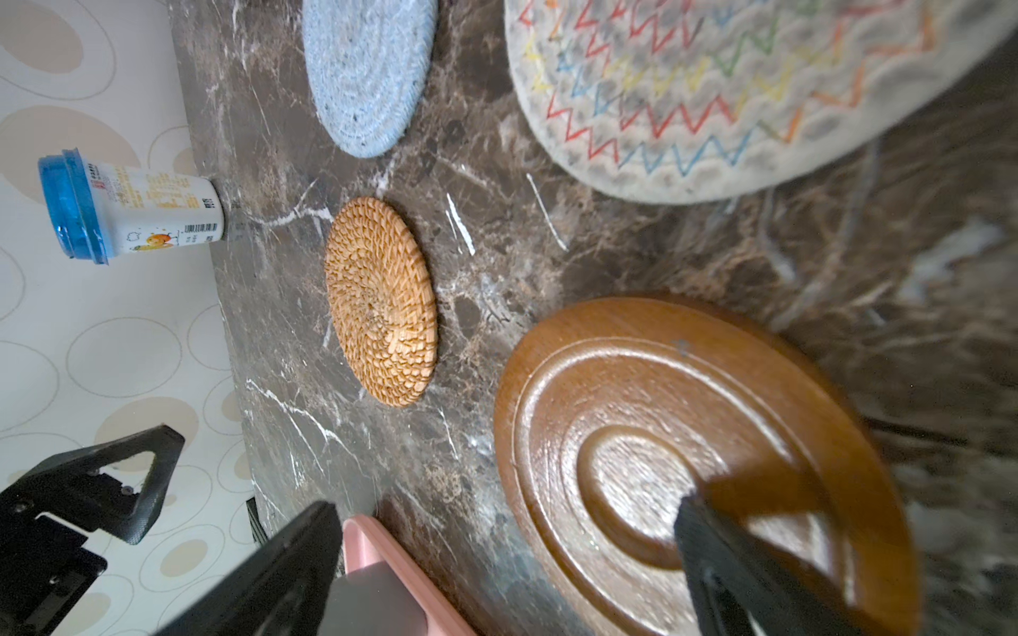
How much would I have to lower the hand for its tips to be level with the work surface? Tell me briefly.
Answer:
I'd estimate 1.6 inches.
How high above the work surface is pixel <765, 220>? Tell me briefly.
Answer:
Its height is 0.0 inches.
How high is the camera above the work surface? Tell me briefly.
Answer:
The camera is at 3.9 inches.
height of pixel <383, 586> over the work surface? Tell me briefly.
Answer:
Its height is 0.8 inches.
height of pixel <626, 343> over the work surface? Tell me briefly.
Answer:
Its height is 0.6 inches.
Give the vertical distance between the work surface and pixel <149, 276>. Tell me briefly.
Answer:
Its height is 2.2 inches.
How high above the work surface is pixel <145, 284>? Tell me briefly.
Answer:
Its height is 2.4 inches.
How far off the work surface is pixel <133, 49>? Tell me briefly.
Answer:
It's 1.0 inches up.
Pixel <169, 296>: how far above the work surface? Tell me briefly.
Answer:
It's 1.7 inches up.
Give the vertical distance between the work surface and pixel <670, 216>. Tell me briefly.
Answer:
Its height is 0.0 inches.
